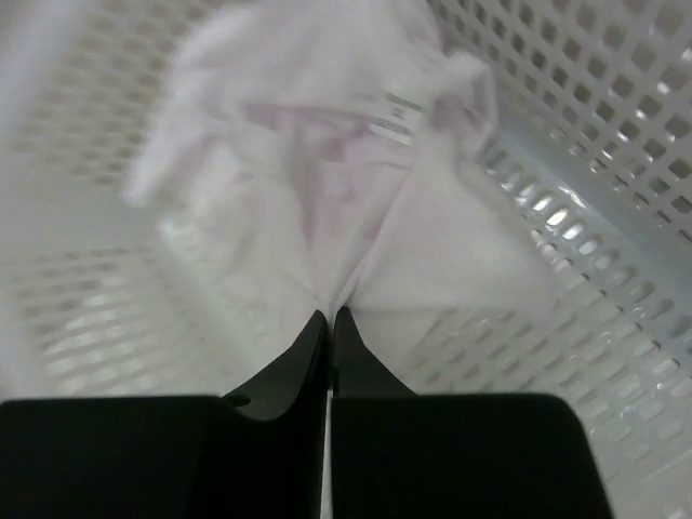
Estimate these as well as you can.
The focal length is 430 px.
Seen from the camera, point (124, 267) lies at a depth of 233 mm.
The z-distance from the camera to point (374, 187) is 198 mm.
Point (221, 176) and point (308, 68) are 72 mm apart.
